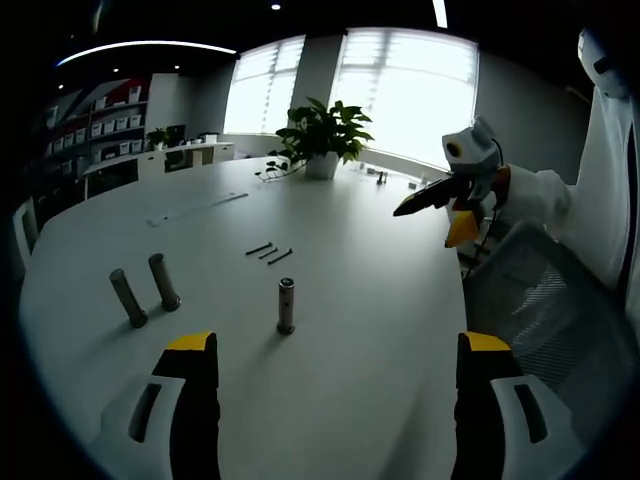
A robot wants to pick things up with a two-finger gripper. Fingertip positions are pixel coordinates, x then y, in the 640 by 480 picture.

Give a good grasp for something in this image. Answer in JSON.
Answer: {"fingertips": [[267, 306], [304, 308]]}

